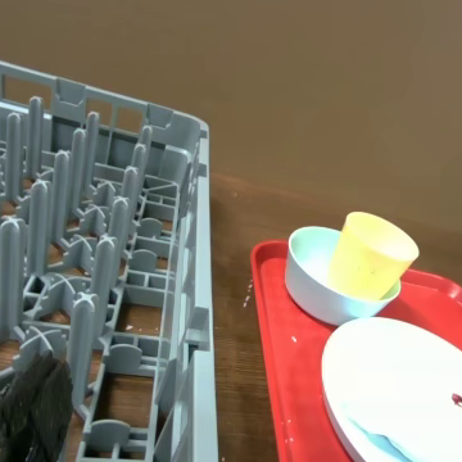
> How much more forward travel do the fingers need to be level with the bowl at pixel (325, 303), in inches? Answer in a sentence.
Projected onto the approach axis, the distance from the fingertips to the bowl at pixel (325, 303) comes to 9.5 in.
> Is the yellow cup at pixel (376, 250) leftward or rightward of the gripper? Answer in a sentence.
Relative to my fingers, the yellow cup at pixel (376, 250) is on my right.
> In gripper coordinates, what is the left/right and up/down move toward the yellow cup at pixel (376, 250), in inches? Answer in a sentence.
The in-plane displacement from the gripper axis to the yellow cup at pixel (376, 250) amounts to 3.5 in to the right and 4.1 in down.
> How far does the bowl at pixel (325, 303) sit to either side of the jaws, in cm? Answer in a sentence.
Compared with the fingertips, the bowl at pixel (325, 303) sits off to the side by 4.4 cm to the right.
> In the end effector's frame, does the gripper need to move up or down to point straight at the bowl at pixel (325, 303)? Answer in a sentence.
To aim directly at the bowl at pixel (325, 303), the end effector must shift, in its own frame, down.
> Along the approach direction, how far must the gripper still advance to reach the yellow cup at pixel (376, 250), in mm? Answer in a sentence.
Along where the gripper points, the separation between its tips and the yellow cup at pixel (376, 250) is 252 mm.
